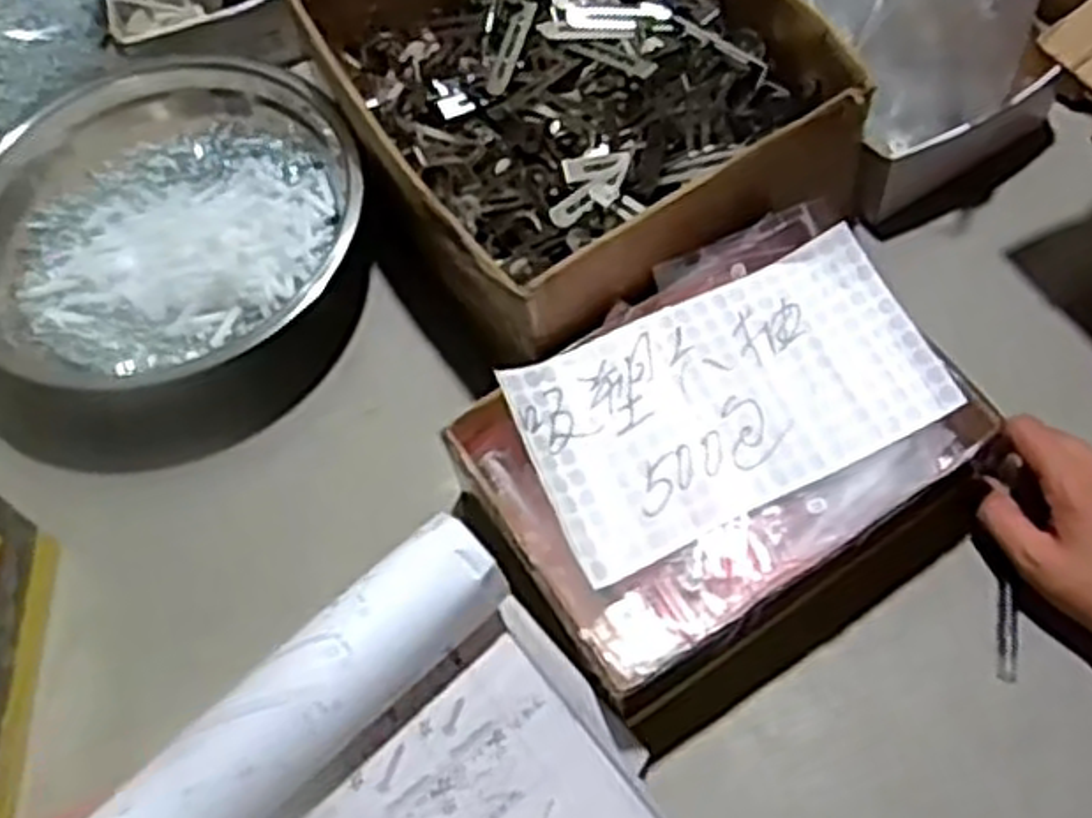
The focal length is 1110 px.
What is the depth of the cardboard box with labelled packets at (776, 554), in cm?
60.9
